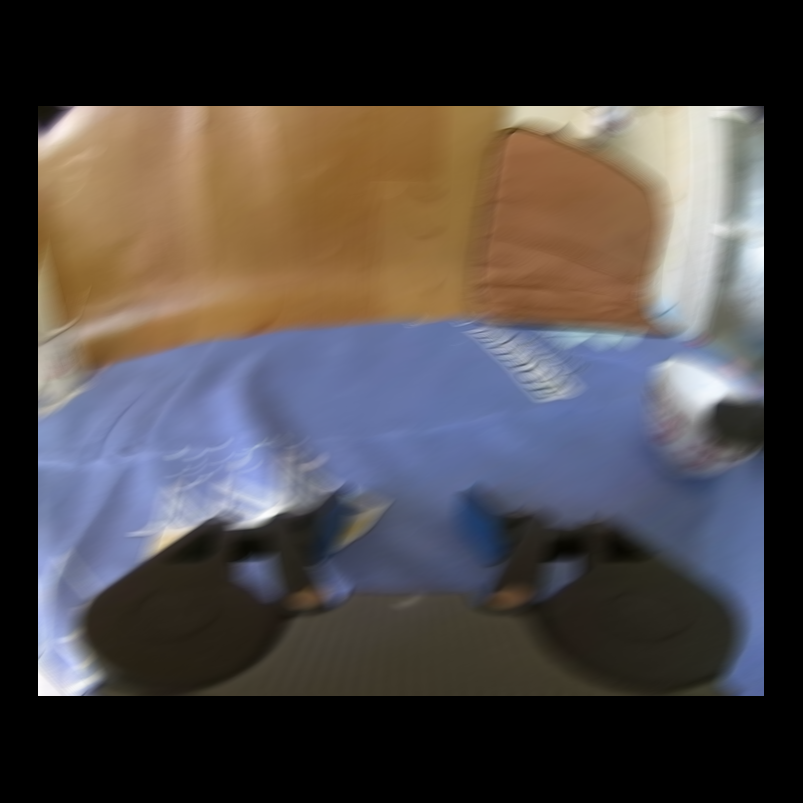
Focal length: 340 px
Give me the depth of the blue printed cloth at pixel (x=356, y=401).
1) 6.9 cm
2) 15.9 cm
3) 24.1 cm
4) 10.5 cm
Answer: 3
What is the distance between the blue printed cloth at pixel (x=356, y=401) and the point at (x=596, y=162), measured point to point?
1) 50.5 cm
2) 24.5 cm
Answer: 1
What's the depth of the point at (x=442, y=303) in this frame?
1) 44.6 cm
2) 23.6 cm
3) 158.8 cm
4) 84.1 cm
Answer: 1
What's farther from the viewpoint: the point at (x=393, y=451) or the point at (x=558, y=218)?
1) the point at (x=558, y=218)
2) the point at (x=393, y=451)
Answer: 1
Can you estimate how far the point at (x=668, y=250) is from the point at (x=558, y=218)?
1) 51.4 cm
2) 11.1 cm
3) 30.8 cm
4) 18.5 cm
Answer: 3
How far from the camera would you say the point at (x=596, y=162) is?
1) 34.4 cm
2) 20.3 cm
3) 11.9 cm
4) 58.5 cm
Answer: 1
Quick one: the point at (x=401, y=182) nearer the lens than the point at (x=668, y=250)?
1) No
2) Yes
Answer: 2
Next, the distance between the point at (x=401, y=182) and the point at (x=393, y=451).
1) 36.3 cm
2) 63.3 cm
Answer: 1
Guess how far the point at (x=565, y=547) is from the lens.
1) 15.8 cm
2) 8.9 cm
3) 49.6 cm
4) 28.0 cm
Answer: 2
